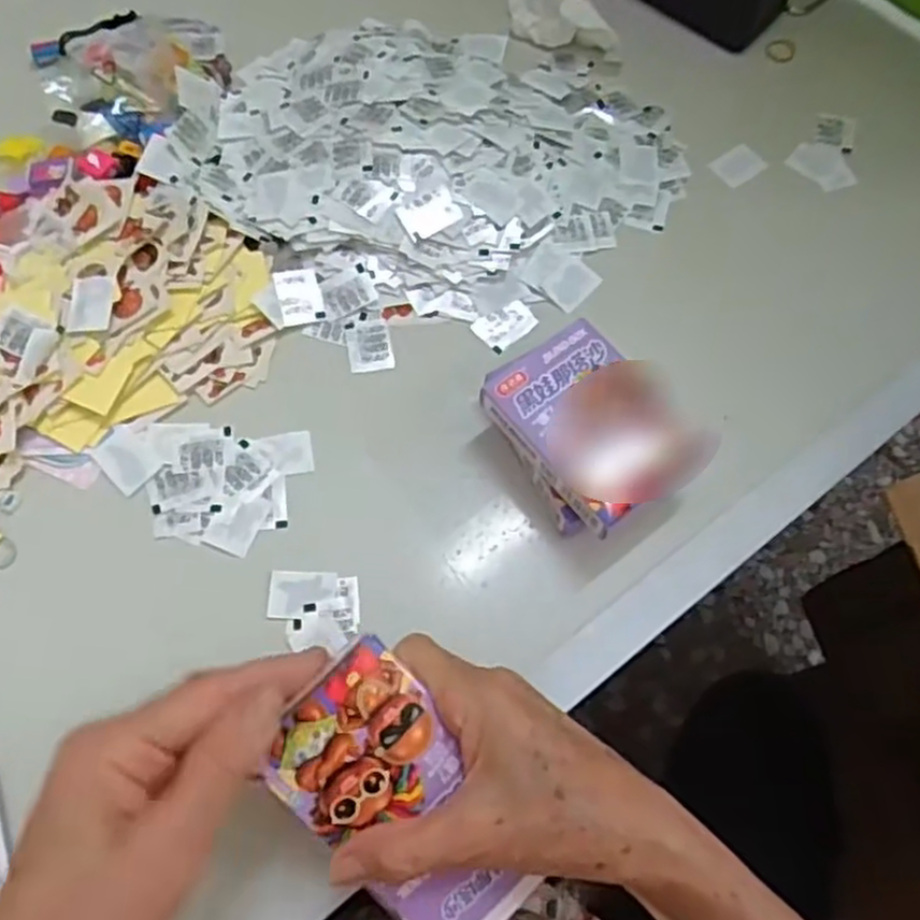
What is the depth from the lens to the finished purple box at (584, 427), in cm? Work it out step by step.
Opposite edges: (555, 334), (661, 498)
Actual size across the line of sight ≈ 9.8 cm
Apparent size = √((661 − 555)² + (498 − 334)²) = 195 px
Focal length ≈ 790 px
Depth = focal length × actual size / apparent size = 790 × 9.8 / 195 = 39.7 cm
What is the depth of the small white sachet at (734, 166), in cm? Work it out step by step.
Opposite edges: (719, 178), (756, 153)
Actual size across the line of sight ≈ 2.8 cm
Apparent size = √((756 − 719)² + (178 − 153)²) = 45 px
Depth = focal length × actual size / apparent size = 790 × 2.8 / 45 = 49.2 cm
